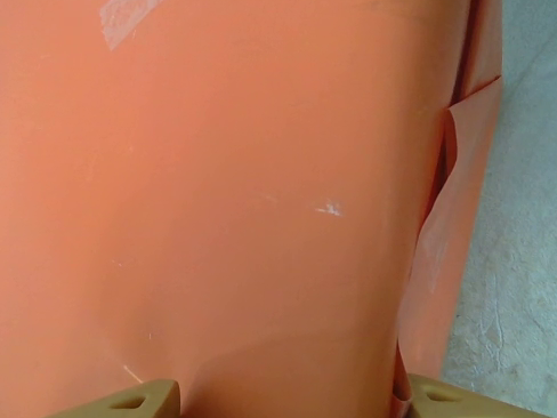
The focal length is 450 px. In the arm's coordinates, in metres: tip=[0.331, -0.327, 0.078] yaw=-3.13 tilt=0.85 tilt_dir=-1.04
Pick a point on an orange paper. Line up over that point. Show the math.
Orange paper: at (183, 173)
Spot straight below the gripper: (282, 395)
Offset right in the picture: about -0.017 m
Offset up in the picture: about 0.048 m
Picture right, in the arm's axes = (cos(yaw), sin(yaw)) = (cos(-3.13), sin(-3.13)) = (-1.000, -0.012)
Picture up, in the arm's axes = (-sin(yaw), cos(yaw)) = (0.012, -1.000)
Move = offset right * picture right + offset up * picture up = -0.017 * (-1.000, -0.012) + 0.048 * (0.012, -1.000) = (0.018, -0.048) m
Goal = tip + move = (0.331, -0.327) + (0.018, -0.048) = (0.349, -0.375) m
Length of the move = sqrt(0.018^2 + (-0.048)^2) = 0.051 m
Lined up already (within 0.02 m)? 0.051 >= 0.02, so no
